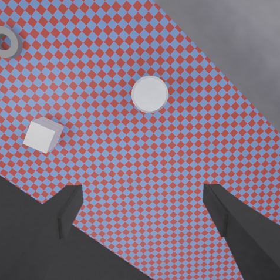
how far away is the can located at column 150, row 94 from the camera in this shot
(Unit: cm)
About 37.4 cm.
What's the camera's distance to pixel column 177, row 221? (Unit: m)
About 0.586 m.
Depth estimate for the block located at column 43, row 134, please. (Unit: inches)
About 17.9 in.
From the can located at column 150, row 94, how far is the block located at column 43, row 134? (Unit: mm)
About 247 mm.
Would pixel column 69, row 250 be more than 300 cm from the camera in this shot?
No.
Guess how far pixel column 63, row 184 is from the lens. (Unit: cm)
About 55.1 cm.
